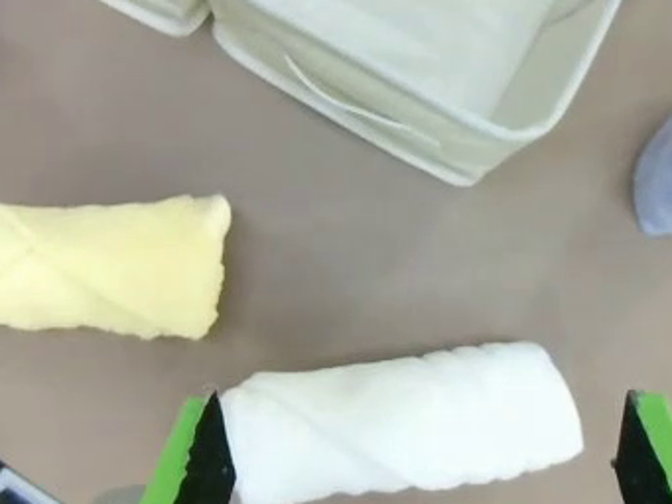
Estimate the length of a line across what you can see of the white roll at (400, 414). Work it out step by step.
Physical size ≈ 7.7 cm
Endpoints: (394, 362), (410, 487)
Size in pixels = √((410 - 394)² + (487 - 362)²) = 126 px
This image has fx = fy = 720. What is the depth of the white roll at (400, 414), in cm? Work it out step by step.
Distance from the camera = focal length · physical size / size in pixels = 720 · 7.7 / 126 = 44.0 cm
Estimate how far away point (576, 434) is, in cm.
41.6
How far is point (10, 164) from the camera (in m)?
0.444
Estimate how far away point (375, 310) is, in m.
0.483
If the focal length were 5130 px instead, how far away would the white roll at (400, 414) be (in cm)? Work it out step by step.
Distance from the camera = focal length · physical size / size in pixels = 5130 · 7.7 / 126 = 313.5 cm
